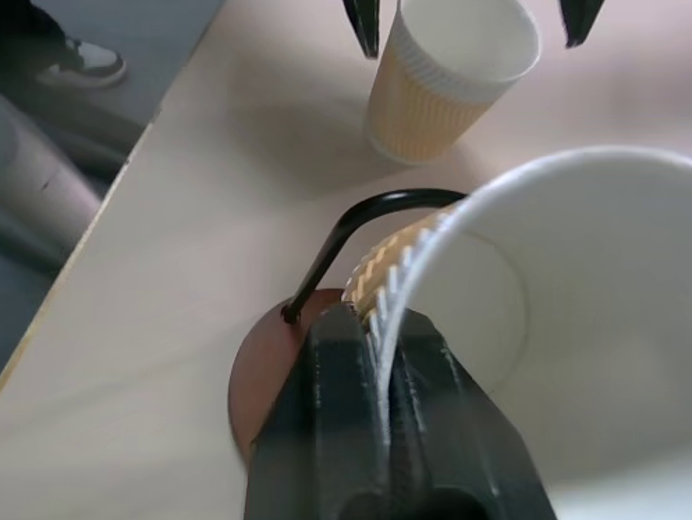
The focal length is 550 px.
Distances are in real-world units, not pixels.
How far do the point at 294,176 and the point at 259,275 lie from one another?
0.063 metres

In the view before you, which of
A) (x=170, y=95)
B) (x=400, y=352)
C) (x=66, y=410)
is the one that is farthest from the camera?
(x=170, y=95)

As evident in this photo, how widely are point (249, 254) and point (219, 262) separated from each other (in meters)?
0.016

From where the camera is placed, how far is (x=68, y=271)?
0.247 m

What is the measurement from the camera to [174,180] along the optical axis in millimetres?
281

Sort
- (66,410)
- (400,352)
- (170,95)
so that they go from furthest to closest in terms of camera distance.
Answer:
(170,95), (66,410), (400,352)

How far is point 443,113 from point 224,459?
0.195 meters

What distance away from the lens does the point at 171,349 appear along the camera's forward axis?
245 millimetres

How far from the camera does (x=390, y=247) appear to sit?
0.275 feet

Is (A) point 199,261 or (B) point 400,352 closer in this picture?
(B) point 400,352

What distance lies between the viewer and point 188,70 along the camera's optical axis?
311mm

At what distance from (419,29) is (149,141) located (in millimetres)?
147

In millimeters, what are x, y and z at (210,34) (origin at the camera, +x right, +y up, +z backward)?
(-81, 135, -326)

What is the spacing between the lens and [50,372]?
0.228 m

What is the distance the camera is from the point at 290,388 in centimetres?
6.7

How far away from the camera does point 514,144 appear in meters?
0.349

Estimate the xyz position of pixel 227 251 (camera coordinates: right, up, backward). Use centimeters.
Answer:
(-5.9, 0.4, -27.2)

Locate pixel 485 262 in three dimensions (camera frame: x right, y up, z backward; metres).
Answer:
(0.034, -0.001, -0.136)

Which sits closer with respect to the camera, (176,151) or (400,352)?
(400,352)

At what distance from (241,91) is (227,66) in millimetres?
19

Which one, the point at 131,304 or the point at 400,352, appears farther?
the point at 131,304

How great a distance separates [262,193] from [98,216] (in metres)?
0.083

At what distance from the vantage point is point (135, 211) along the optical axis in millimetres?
268
